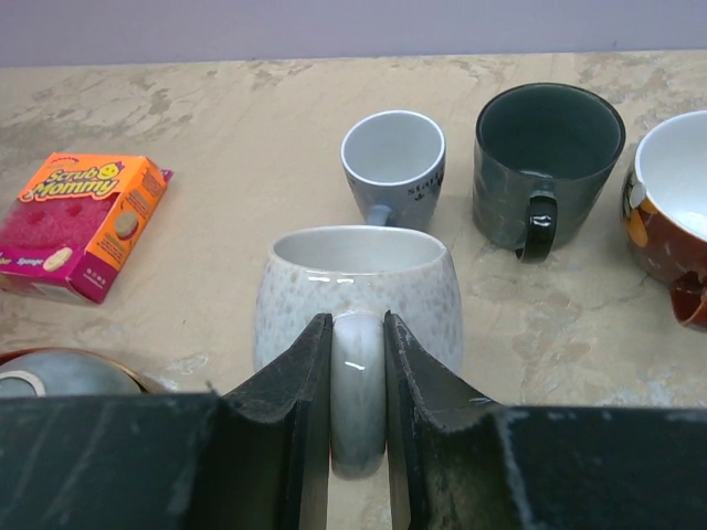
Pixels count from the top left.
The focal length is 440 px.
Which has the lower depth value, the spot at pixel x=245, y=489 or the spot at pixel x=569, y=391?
the spot at pixel x=245, y=489
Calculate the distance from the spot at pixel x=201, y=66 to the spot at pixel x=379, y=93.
0.239m
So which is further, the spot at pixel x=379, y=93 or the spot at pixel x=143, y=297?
the spot at pixel x=379, y=93
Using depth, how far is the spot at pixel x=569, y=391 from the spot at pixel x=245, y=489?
0.284m
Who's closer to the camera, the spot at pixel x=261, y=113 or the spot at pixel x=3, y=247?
the spot at pixel x=3, y=247
